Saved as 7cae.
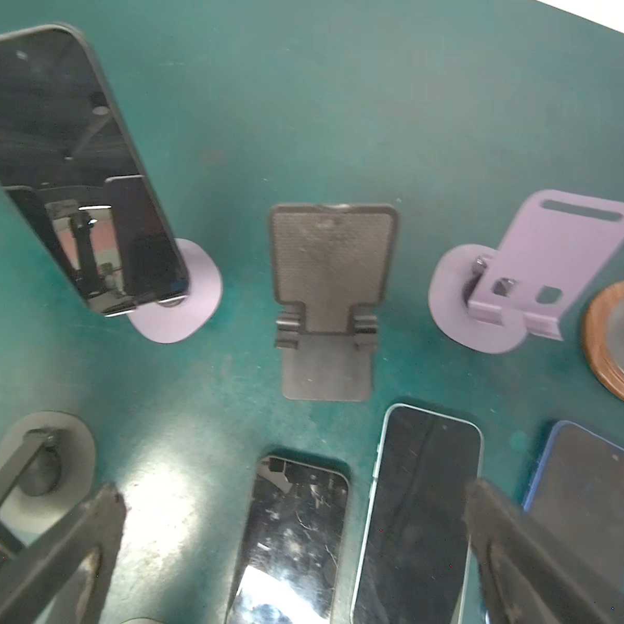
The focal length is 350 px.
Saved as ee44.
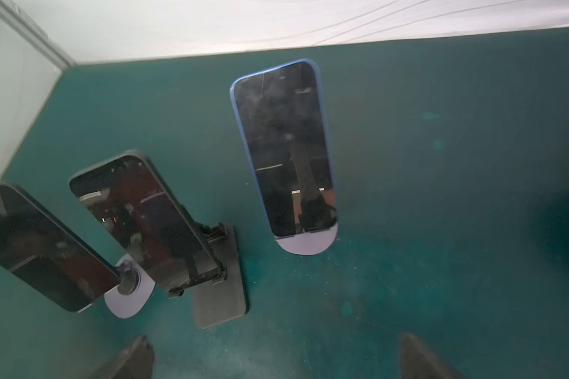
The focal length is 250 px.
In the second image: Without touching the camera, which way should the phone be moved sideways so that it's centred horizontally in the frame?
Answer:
right
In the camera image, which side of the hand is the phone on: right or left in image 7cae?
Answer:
left
